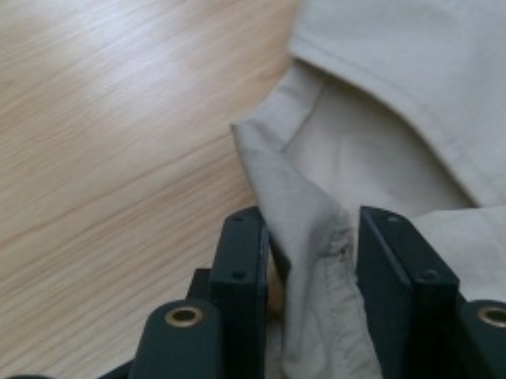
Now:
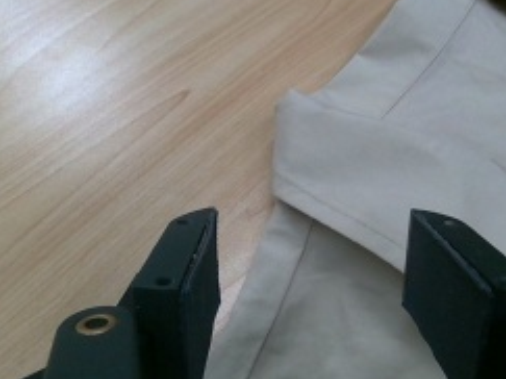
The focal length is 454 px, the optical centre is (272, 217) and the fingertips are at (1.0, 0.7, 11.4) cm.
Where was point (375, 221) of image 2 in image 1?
[382, 70]
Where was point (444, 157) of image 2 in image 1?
[461, 16]
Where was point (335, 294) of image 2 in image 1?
[334, 148]
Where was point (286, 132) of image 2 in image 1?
out of view
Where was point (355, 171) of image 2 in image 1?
[370, 30]
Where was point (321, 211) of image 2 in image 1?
[330, 62]
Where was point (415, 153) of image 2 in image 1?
[432, 12]
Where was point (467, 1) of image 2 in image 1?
out of view
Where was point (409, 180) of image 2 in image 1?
[421, 37]
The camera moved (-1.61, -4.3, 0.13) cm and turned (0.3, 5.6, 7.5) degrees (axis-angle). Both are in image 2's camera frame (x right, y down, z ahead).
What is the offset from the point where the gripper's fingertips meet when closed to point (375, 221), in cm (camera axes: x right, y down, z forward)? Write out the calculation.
Match in image 1: (382, 70)
Lens distortion: small
With the camera's turn undone = (382, 70) rotated by (-0.3, -5.6, -7.5) degrees = (316, 65)
Shift in y = 65 - 221 = -156 px
Pixels from centre = 65 - 217 = -152 px
Depth = (focal length × move down - pixels from centre × move ahead) / shift = (454 × (-4.3) - (-152) × 0.13) / (-156) = (-1952.2 - (-19.76)) / (-156) = -1932.44 / (-156) = 12.4 cm
Right of the camera = (x - centre x) × depth / focal length = (375 - 272) × 12.4 / 454 = 2.8 cm
Down from the camera = (y - centre y) × depth / focal length = (221 - 217) × 12.4 / 454 = 0.1 cm
Offset = (right, down, depth) - fingertips = (2.8, 0.1, 12.4) - (1.0, 0.7, 11.4) = (1.8, -0.6, 1.0) cm
Between the fingers? maybe
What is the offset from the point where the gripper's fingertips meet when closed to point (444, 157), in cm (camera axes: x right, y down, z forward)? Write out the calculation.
Match in image 1: (461, 16)
Lens distortion: small
With the camera's turn undone = (461, 16) rotated by (-0.3, -5.6, -7.5) degrees = (384, 6)
Shift in y = 6 - 157 = -151 px
Pixels from centre = 6 - 217 = -211 px
Depth = (focal length × move down - pixels from centre × move ahead) / shift = (454 × (-4.3) - (-211) × 0.13) / (-151) = (-1952.2 - (-27.43)) / (-151) = -1924.77 / (-151) = 12.7 cm
Right of the camera = (x - centre x) × depth / focal length = (444 - 272) × 12.7 / 454 = 4.8 cm
Down from the camera = (y - centre y) × depth / focal length = (157 - 217) × 12.7 / 454 = -1.7 cm
Offset = (right, down, depth) - fingertips = (4.8, -1.7, 12.7) - (1.0, 0.7, 11.4) = (3.8, -2.4, 1.3) cm
Between the fingers? no
